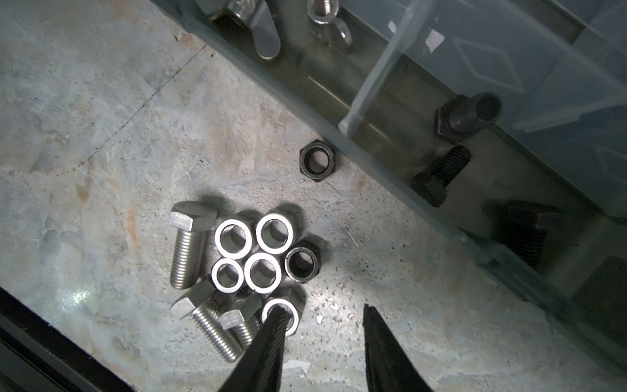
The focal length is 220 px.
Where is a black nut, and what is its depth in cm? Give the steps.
Pixel: (316, 173)
Endpoints: (317, 140), (317, 181)
Size in the image = 181 − 140 = 41 px
True size ≈ 2.2 cm
Distance from the camera = focal length × true size ÷ size in the image = 220 × 2.2 ÷ 41 = 11.8 cm
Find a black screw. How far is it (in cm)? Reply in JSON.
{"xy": [429, 184], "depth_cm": 11.2}
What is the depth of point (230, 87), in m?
0.141
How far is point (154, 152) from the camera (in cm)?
14.9
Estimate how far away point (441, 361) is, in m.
0.136
